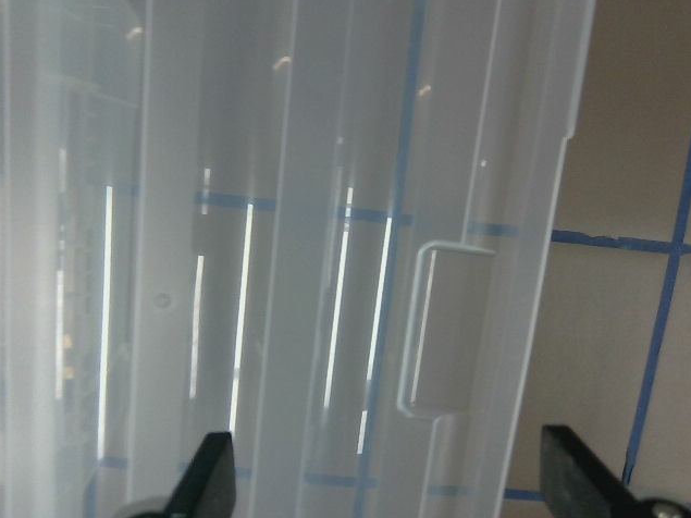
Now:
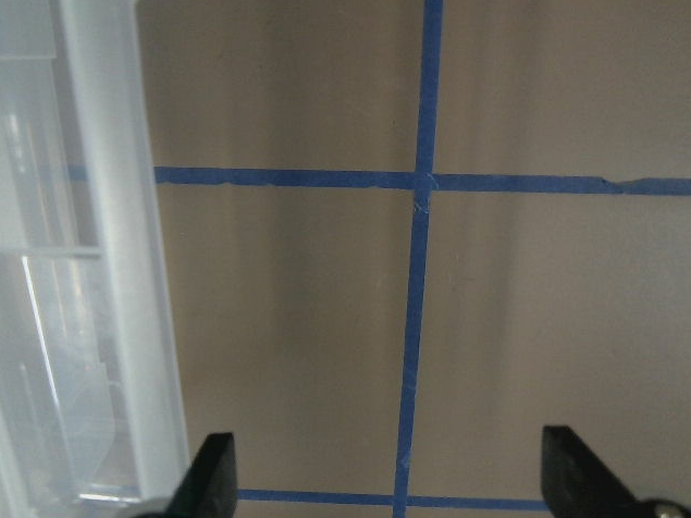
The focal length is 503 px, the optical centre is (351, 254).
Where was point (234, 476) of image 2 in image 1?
on the gripper
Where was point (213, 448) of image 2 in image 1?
on the gripper
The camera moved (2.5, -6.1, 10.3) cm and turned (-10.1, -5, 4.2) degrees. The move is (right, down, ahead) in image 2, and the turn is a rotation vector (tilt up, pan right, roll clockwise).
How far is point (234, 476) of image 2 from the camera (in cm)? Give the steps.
Match in image 1: it moves with the camera, so can't triangulate
Depth by eye ≈ 14.5 cm
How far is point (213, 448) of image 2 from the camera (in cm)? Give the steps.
Match in image 1: it moves with the camera, so can't triangulate
Depth by eye ≈ 13.3 cm
